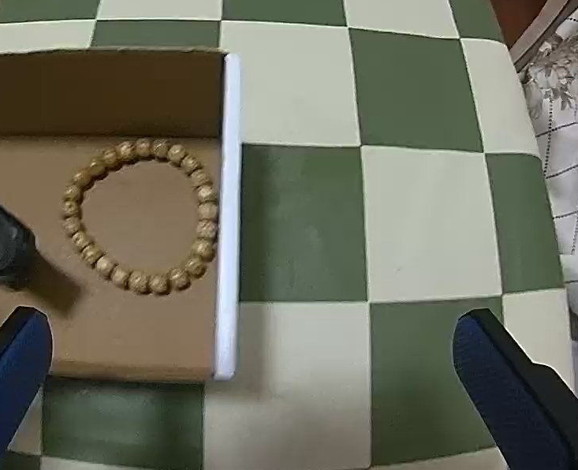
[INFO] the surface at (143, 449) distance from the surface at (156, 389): 3.0 cm
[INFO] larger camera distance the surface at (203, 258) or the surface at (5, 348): the surface at (203, 258)
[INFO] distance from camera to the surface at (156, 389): 20.8 cm
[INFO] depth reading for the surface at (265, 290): 22.7 cm
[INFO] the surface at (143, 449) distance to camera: 20.0 cm
